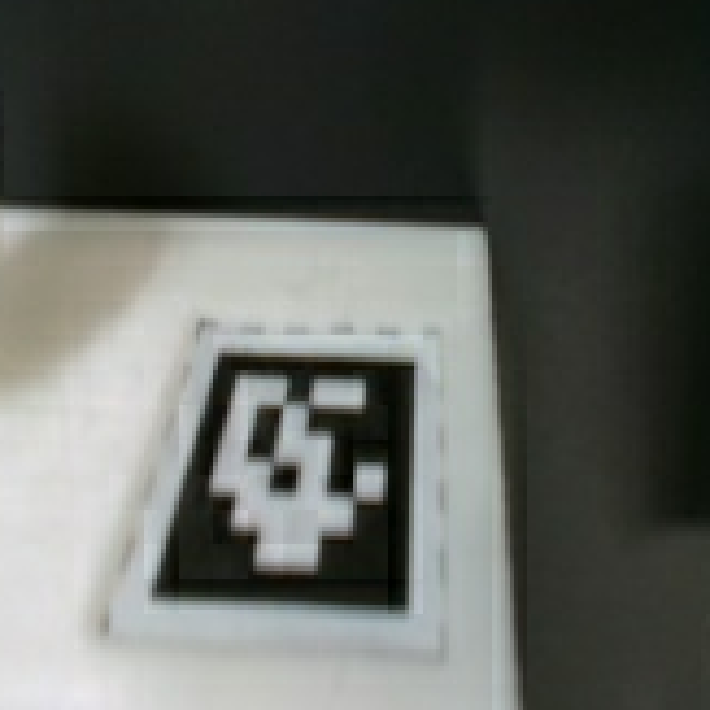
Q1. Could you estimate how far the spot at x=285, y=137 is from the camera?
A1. The spot at x=285, y=137 sits about 8.1 centimetres away.

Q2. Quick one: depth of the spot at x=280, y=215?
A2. Around 8.4 centimetres.

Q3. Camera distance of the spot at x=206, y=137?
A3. Approximately 8.3 centimetres.

